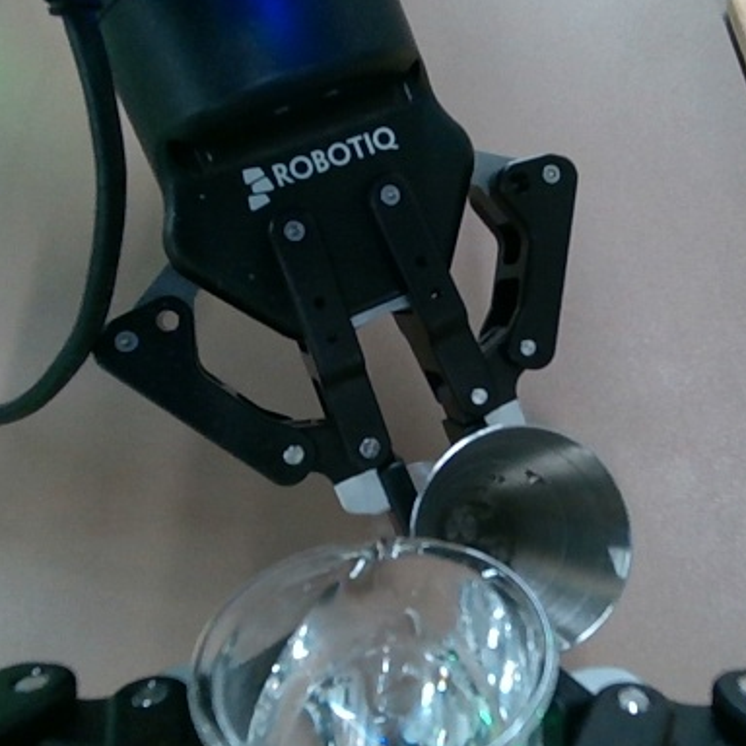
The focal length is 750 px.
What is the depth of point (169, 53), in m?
0.162
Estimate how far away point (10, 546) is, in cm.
35.1
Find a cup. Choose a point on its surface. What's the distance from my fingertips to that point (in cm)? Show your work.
Where the fingertips would meet: pixel (414, 626), depth ≈ 16.4 cm
Cup: pixel (377, 678), depth ≈ 11.0 cm
Ahead = object depth − fingertip depth = 11.0 − 16.4 = -5.4 cm
Right of the fingertips ≈ -0.2 cm
Down from the fingertips ≈ -1.2 cm
Distance = √(ahead² + right² + down²) = √((-5.4)² + (-0.2)² + (-1.2)²) = 5.5 cm
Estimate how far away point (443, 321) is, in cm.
17.9
